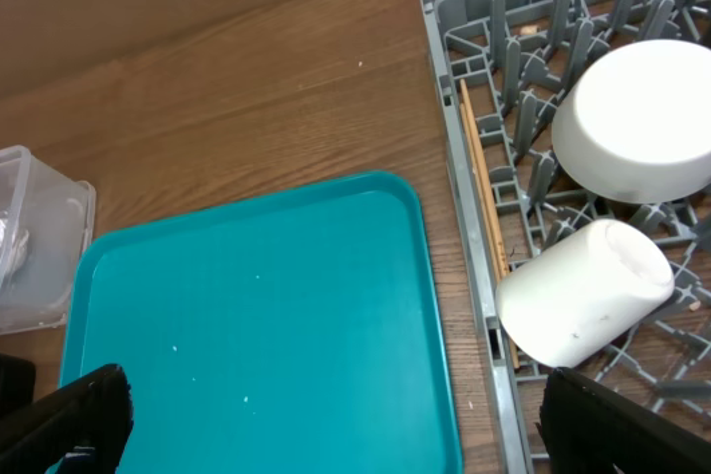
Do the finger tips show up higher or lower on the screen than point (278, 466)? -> Higher
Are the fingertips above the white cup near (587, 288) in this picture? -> No
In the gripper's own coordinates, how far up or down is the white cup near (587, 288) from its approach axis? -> 6.2 cm down
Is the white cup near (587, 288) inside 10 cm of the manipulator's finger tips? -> No
